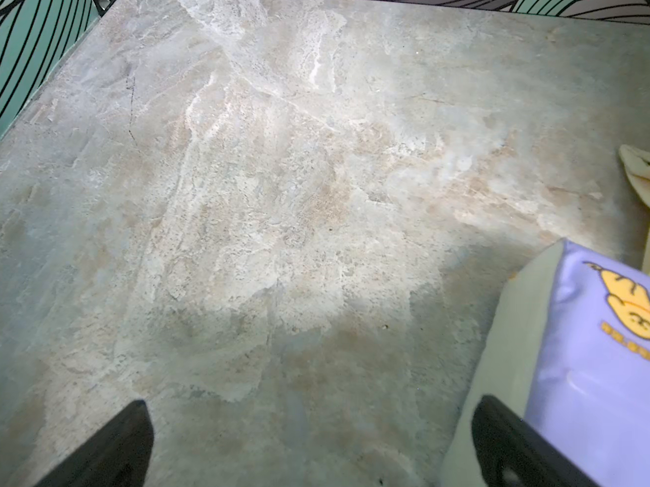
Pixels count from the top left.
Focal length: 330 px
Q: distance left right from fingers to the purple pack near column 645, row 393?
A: right: 9.8 centimeters
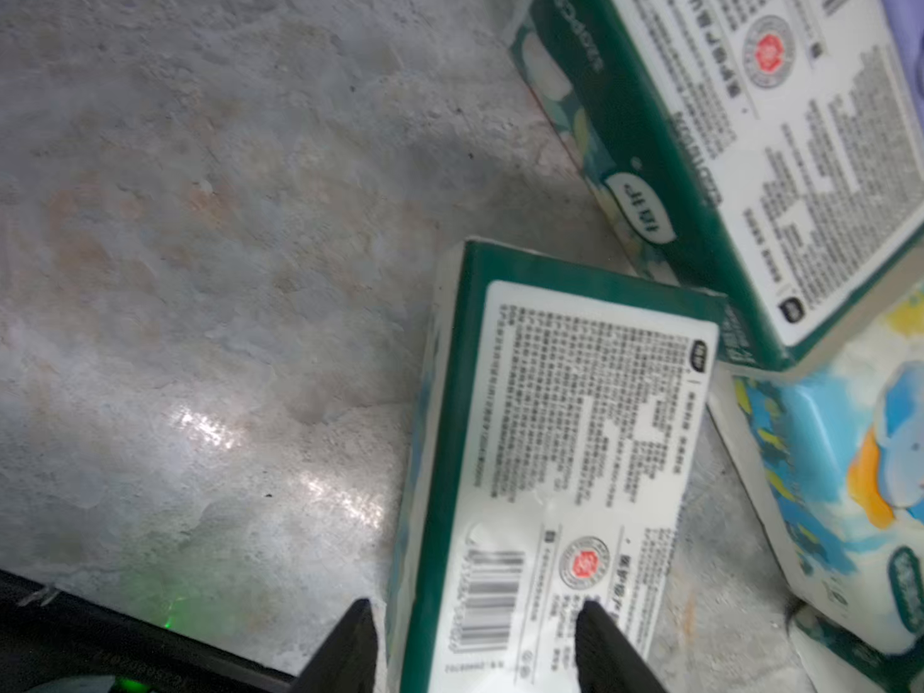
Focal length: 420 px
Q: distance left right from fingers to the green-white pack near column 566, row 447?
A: right: 2.8 centimeters
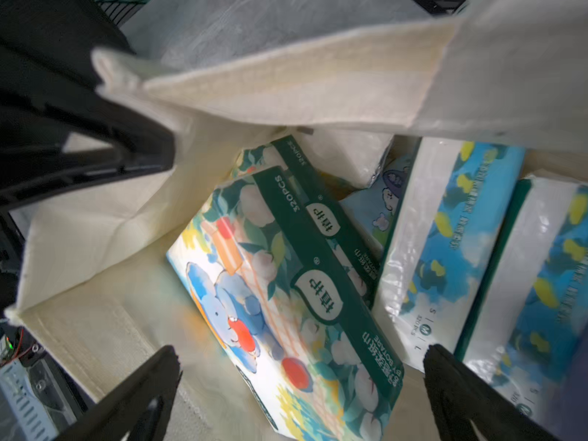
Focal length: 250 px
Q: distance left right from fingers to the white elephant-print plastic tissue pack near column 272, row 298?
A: left: 1.3 centimeters
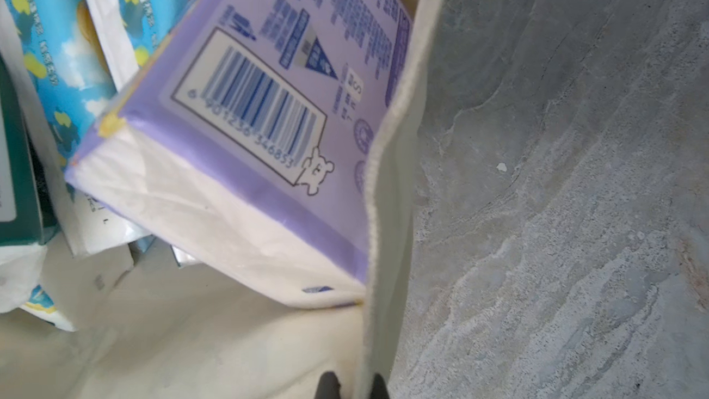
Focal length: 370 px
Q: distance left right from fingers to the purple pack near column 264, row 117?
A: left: 2.4 centimeters
